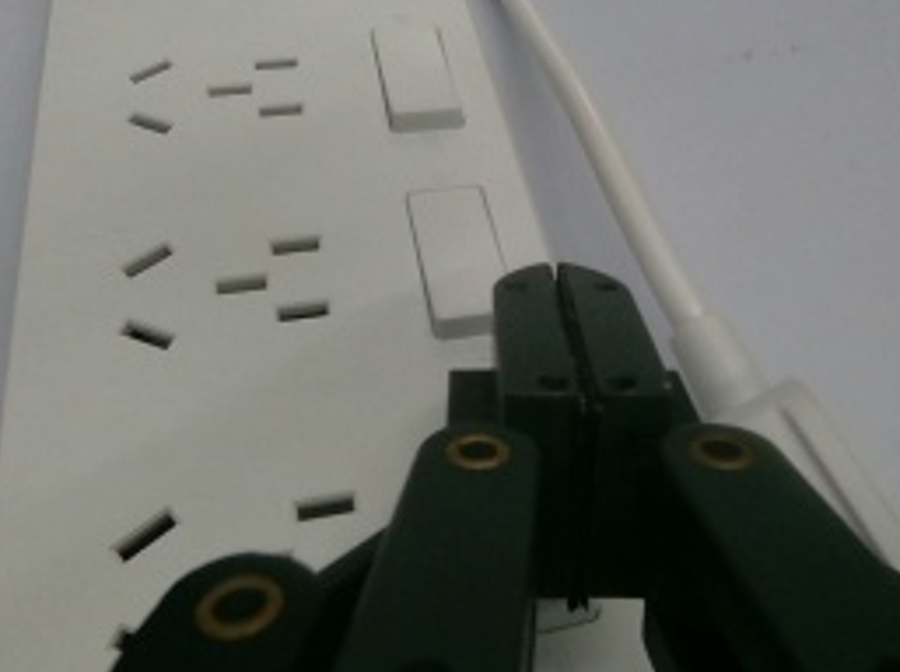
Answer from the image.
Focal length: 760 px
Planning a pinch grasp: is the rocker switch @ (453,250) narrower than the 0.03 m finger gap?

Yep.

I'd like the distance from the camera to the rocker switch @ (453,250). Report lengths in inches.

5.0 in.

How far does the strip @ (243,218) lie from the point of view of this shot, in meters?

0.127 m.

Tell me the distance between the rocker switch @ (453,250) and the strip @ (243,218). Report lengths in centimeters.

3.6 cm.

